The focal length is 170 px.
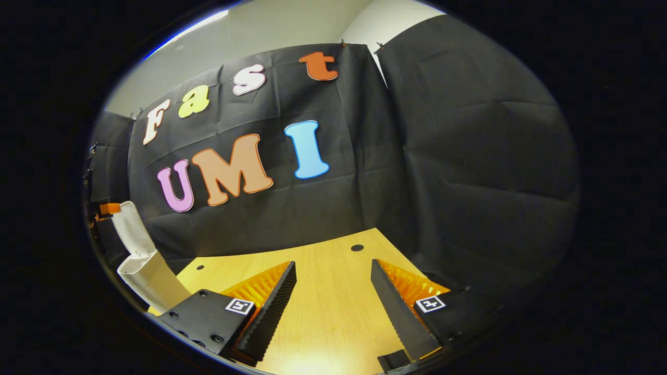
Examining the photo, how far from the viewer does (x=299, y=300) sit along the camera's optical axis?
43.6cm

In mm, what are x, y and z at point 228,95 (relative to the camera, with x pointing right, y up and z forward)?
(-559, 700, 663)

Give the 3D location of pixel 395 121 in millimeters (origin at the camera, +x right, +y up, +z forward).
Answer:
(388, 530, 821)

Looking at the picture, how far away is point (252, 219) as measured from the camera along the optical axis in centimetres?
79.6

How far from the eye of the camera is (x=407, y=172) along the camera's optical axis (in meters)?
0.87

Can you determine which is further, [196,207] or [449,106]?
[196,207]

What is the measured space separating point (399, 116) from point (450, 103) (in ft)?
1.25

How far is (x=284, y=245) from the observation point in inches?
33.25

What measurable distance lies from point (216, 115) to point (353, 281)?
42.90 inches

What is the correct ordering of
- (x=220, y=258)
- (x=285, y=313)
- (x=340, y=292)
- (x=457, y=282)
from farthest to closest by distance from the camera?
1. (x=220, y=258)
2. (x=457, y=282)
3. (x=340, y=292)
4. (x=285, y=313)

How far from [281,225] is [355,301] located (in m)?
0.55

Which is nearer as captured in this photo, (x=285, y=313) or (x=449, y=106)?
(x=285, y=313)

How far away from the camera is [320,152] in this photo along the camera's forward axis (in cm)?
78.8

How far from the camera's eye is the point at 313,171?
31.35 inches

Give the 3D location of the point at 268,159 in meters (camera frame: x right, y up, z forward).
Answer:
(-0.275, 0.238, 0.756)

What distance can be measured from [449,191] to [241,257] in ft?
3.55

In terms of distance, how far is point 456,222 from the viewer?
2.014 feet

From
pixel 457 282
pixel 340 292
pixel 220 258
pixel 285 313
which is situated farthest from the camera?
pixel 220 258

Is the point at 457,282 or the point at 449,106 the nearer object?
the point at 449,106

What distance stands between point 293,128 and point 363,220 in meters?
0.63

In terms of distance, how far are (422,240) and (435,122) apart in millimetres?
751

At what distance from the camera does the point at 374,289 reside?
0.43 metres

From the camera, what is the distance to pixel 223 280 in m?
0.57
